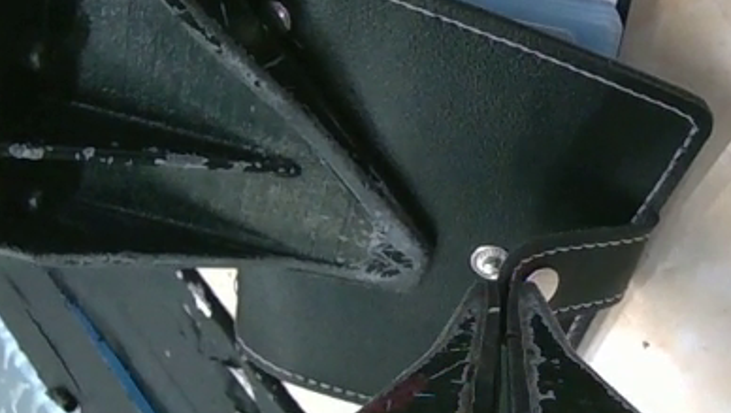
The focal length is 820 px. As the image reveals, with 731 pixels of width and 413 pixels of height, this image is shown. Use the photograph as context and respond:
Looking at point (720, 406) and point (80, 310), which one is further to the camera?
point (80, 310)

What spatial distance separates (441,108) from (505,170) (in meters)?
0.017

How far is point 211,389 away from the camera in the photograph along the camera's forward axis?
0.295 metres

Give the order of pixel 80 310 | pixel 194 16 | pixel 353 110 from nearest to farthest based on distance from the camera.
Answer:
pixel 194 16 < pixel 353 110 < pixel 80 310

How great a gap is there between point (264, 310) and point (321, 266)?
0.031 m

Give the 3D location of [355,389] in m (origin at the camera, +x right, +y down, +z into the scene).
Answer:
(-0.002, 0.042, 0.195)

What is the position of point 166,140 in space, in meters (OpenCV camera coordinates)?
(-0.034, -0.012, 0.152)

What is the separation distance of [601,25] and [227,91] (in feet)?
0.223

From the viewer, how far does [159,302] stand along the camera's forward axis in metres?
0.305

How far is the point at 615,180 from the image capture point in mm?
148

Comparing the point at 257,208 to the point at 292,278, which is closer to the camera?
the point at 257,208

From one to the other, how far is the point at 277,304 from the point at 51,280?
0.188 metres

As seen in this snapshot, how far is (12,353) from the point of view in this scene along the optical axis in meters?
0.388

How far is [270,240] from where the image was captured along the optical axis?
16.6cm

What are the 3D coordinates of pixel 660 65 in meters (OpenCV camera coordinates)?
(0.058, -0.028, 0.154)

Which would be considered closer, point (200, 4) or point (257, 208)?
point (200, 4)

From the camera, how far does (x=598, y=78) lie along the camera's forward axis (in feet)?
0.454

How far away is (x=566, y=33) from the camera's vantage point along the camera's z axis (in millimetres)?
145

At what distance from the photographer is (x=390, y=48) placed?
0.475 ft

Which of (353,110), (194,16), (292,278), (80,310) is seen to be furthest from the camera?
(80,310)

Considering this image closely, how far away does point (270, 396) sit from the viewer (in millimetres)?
272

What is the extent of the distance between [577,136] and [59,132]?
0.089 metres

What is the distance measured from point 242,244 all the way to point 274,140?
25 millimetres
